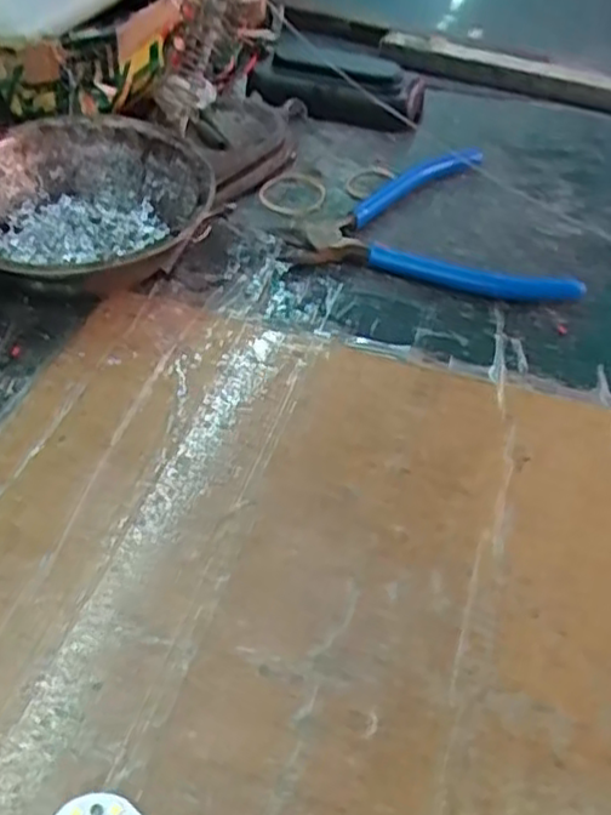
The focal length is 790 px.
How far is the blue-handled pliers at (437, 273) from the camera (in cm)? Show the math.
Edge pixels: (286, 235), (585, 286)
Physical size parallel to the image plane ≈ 16.0 cm
Apparent size = sqrt((585 - 286)^2 + (286 - 235)^2) = 303 px
Depth = focal length * physical size / apparent size = 790 * 16.0 / 303 = 41.7 cm
